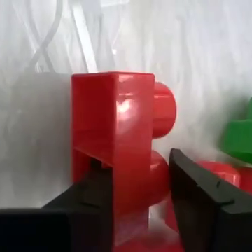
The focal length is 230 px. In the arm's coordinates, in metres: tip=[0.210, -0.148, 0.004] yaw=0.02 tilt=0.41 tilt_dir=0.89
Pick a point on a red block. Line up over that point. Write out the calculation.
Red block: at (113, 143)
Spot straight below the gripper: (140, 163)
Offset right in the picture ≈ -0.021 m
Offset up in the picture ≈ 0.014 m
Picture right, in the arm's axes = (cos(yaw), sin(yaw)) = (cos(0.02), sin(0.02)) = (1.000, 0.020)
Picture up, in the arm's axes = (-sin(yaw), cos(yaw)) = (-0.020, 1.000)
Move = offset right × picture right + offset up × picture up = -0.021 × (1.000, 0.020) + 0.014 × (-0.020, 1.000) = (-0.021, 0.014) m
New position = tip + move = (0.210, -0.148) + (-0.021, 0.014) = (0.189, -0.134) m
Distance to move = √((-0.021)² + 0.014²) = 0.025 m
Lined up already (within 0.02 m)? 0.025 ≥ 0.02, so no
